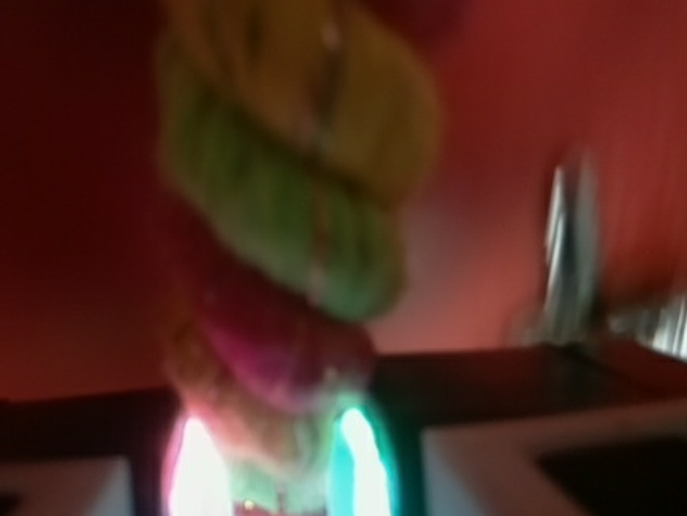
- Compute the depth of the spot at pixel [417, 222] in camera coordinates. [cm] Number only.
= 7.2
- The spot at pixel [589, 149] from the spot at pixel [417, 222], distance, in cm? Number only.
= 2.5
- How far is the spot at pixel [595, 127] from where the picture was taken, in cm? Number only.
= 7.0
